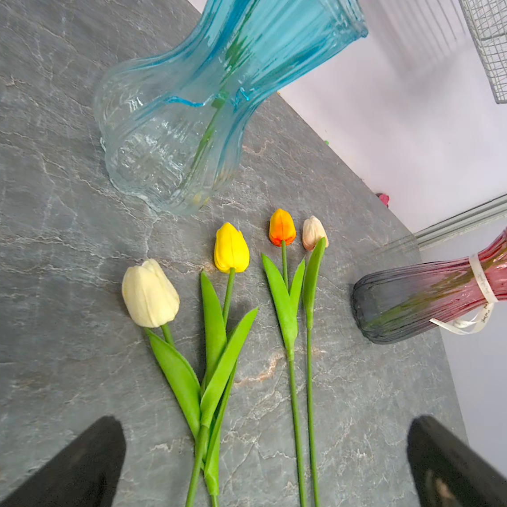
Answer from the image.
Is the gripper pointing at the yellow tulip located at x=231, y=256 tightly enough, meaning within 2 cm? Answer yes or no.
no
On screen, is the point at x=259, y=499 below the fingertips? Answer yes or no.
yes
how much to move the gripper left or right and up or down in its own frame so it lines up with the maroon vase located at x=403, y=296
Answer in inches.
7.9 in to the right; 5.5 in down
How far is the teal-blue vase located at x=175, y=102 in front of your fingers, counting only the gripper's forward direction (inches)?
approximately 6.2 in
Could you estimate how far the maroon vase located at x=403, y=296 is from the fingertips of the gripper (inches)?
approximately 15.0 in
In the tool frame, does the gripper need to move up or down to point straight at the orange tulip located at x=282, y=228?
down
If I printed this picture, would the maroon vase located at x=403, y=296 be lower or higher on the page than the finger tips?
higher
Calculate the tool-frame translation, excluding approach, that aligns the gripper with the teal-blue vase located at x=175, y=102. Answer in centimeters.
5.6 cm to the left; 8.7 cm up
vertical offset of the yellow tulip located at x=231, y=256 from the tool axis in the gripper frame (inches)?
1.3 in down
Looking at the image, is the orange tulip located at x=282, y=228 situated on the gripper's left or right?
right
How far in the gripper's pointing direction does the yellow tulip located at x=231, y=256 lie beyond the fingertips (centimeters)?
approximately 19.0 cm
